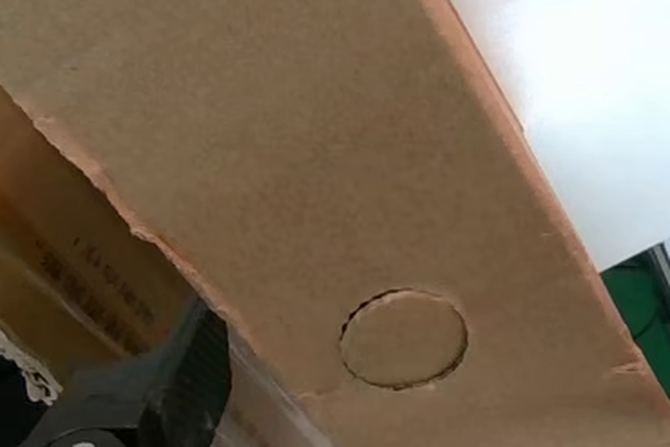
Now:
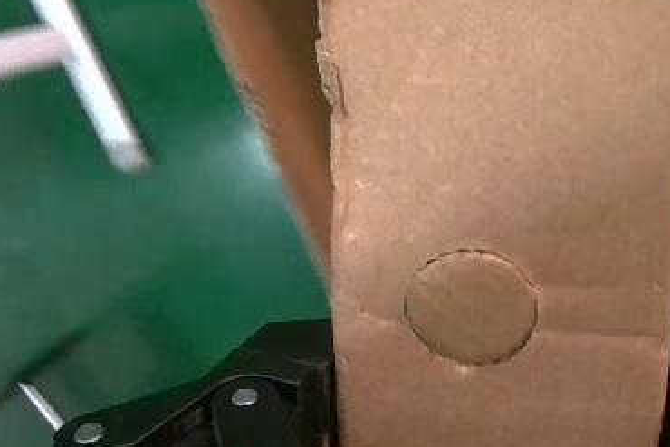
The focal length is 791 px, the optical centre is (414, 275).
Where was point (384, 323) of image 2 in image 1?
moved
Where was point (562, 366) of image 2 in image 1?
moved
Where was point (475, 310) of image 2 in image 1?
moved
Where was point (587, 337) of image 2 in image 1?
moved
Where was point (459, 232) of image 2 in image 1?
moved
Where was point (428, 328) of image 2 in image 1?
moved
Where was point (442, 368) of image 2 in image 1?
moved
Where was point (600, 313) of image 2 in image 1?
moved
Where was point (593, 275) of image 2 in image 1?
moved
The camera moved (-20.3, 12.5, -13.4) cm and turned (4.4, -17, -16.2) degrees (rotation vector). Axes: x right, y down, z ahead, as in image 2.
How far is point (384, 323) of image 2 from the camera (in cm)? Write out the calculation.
Same point in image 1: it moved, so can't triangulate
Estimated depth ≈ 12.7 cm
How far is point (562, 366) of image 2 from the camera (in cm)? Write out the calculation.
Same point in image 1: it moved, so can't triangulate
Estimated depth ≈ 12.6 cm
